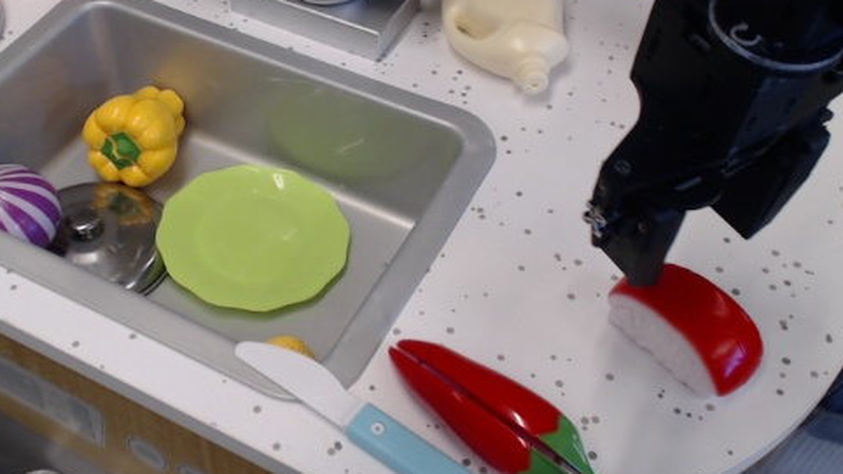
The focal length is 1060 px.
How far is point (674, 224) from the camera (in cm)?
34.7
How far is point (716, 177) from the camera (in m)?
0.362
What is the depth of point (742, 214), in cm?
39.8
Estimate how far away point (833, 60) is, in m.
0.301
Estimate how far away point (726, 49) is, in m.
0.310
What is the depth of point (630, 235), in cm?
35.4
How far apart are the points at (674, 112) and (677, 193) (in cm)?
2.8
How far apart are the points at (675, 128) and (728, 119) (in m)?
0.019
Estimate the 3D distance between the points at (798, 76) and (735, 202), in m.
0.105
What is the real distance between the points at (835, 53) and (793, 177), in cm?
8.0
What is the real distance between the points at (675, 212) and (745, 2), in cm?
7.2
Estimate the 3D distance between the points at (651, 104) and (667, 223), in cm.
4.0
